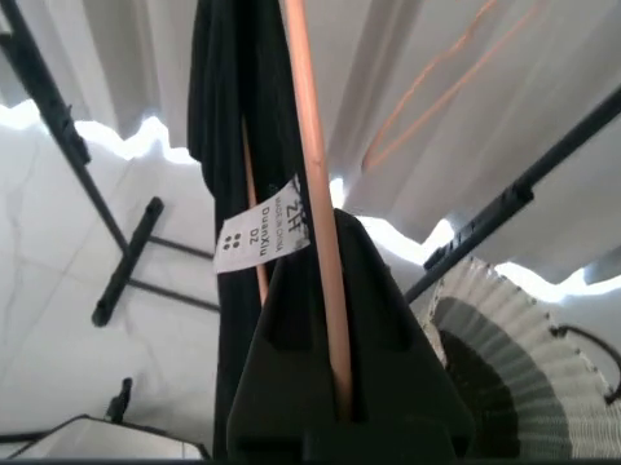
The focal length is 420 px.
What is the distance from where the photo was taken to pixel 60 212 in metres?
1.144

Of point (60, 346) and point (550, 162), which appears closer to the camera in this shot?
point (550, 162)

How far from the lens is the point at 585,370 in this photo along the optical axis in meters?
0.747

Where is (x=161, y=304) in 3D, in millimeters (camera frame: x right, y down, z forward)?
(-401, 191, 1092)

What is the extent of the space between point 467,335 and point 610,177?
47.1 centimetres

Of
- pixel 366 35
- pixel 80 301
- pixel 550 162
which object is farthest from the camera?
pixel 80 301

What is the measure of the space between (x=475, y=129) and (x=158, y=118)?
36.46 inches

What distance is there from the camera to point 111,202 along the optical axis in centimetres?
118.7

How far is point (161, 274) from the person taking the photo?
1.129m

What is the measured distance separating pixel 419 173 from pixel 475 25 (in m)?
0.406

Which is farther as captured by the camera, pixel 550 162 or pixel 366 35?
pixel 366 35

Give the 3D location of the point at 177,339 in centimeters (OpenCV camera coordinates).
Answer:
(-34.6, 27.7, 106.3)

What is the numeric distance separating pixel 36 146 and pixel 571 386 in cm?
148.4

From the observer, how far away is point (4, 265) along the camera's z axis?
1055 mm

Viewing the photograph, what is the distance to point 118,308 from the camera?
1.070 meters

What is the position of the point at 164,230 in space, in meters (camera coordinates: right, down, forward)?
(-0.422, -0.006, 1.184)

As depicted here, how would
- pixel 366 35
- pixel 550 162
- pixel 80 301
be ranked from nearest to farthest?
pixel 550 162
pixel 366 35
pixel 80 301

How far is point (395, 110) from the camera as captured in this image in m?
0.973

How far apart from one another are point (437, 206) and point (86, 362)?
3.307 feet

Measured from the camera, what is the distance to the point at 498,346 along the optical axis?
938 millimetres

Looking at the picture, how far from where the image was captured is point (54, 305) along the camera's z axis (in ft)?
3.409

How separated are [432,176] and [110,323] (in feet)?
3.011

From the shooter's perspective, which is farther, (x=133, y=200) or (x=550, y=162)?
(x=133, y=200)
